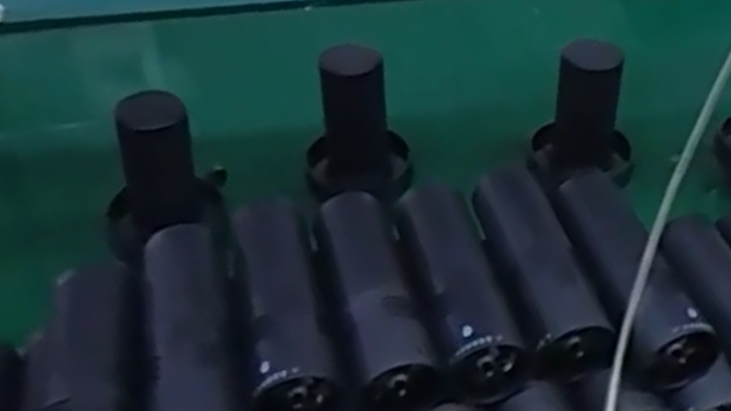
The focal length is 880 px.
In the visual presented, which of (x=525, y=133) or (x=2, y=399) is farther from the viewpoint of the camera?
(x=525, y=133)

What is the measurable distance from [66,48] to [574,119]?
2.160 feet

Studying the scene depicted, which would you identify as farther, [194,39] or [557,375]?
[194,39]

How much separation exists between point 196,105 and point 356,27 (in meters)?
0.321

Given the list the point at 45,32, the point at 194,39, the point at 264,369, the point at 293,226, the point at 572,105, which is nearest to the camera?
the point at 264,369

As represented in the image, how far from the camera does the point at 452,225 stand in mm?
648

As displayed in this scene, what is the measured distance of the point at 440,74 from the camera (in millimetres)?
1177

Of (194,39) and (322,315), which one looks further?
(194,39)

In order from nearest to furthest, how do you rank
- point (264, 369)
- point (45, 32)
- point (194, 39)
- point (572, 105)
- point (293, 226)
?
1. point (264, 369)
2. point (293, 226)
3. point (572, 105)
4. point (45, 32)
5. point (194, 39)

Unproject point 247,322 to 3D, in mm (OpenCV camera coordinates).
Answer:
(-71, 71, 548)

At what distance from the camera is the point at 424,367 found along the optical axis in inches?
21.16

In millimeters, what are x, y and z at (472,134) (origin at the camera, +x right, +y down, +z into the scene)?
(110, -73, 904)

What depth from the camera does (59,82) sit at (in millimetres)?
1216

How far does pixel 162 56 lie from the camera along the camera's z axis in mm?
1256

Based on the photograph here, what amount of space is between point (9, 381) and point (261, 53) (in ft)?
2.500

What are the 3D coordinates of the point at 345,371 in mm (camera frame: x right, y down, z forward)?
(-11, 98, 529)

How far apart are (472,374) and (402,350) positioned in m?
0.054

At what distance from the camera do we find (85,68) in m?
1.202

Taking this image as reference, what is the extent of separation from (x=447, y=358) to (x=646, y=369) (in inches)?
5.39

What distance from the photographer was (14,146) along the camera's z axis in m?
0.904

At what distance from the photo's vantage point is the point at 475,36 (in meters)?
1.152

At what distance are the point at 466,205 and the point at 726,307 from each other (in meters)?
0.200

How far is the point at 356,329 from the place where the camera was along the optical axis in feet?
1.787
